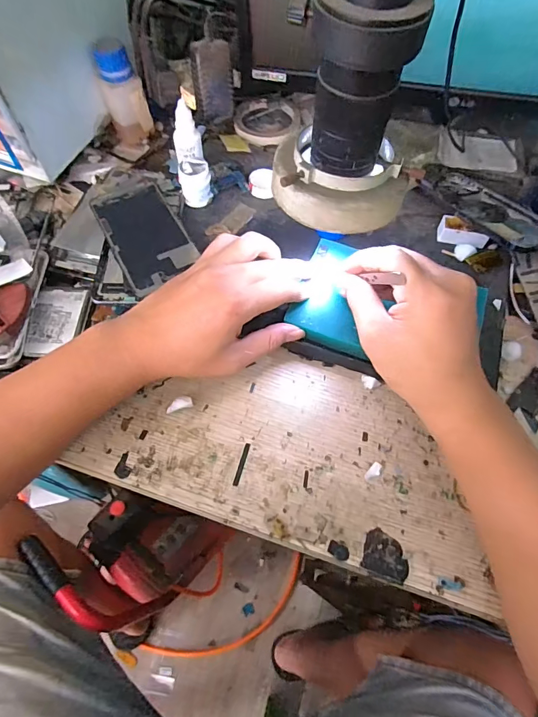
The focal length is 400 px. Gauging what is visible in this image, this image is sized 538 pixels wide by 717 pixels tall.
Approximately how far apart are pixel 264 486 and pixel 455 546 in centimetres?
15.3

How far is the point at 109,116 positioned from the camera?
508 millimetres

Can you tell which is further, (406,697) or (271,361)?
(406,697)

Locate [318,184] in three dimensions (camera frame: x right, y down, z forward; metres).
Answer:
(0.032, -0.113, 0.261)

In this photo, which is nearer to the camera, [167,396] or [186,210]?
[167,396]

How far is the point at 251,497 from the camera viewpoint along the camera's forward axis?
32.5 centimetres

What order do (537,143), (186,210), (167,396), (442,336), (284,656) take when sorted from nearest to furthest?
(442,336), (167,396), (186,210), (537,143), (284,656)

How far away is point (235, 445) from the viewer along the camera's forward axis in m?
0.344

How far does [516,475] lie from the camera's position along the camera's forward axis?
257 mm

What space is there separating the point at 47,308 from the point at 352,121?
12.76 inches

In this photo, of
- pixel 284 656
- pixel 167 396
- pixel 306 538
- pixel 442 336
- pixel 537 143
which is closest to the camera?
pixel 442 336

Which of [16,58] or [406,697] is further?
[406,697]

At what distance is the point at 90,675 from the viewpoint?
1.535 feet

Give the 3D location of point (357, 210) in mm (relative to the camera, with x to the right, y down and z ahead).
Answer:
(56, -95, 258)

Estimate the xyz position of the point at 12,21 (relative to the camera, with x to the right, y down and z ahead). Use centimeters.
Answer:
(-23.4, -30.7, 36.6)

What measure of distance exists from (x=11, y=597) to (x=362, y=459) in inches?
18.17

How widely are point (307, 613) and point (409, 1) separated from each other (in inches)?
40.88

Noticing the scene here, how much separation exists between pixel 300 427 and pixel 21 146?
40.5 cm

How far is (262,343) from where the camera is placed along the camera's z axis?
338mm

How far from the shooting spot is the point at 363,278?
0.320 metres

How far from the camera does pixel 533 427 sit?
35.5 centimetres

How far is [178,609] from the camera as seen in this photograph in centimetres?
89.8
